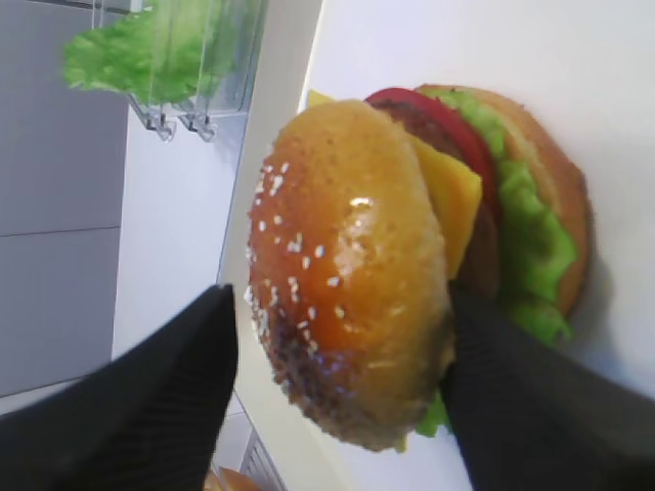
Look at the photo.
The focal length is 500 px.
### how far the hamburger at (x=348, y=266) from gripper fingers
approx 1.2 inches

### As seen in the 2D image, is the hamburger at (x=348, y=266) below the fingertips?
no

